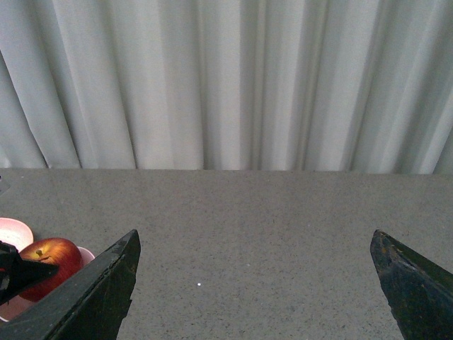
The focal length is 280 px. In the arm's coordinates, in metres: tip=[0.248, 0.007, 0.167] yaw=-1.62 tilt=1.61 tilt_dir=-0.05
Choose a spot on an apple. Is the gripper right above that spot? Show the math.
Apple: pixel (55, 251)
Spot straight below the gripper: below the picture
Offset right in the picture ≈ -0.233 m
Offset up in the picture ≈ 0.194 m
Picture right, in the arm's axes = (cos(yaw), sin(yaw)) = (cos(-1.62), sin(-1.62)) = (-0.049, -0.999)
Picture up, in the arm's axes = (-sin(yaw), cos(yaw)) = (0.999, -0.049)
Move = offset right · picture right + offset up · picture up = -0.233 · (-0.049, -0.999) + 0.194 · (0.999, -0.049) = (0.205, 0.223) m
Target = tip + move = (0.248, 0.007) + (0.205, 0.223) = (0.453, 0.230) m
Length of the move = √(0.205² + 0.223²) = 0.303 m
Lined up (within 0.02 m)? 0.303 ≥ 0.02, so no
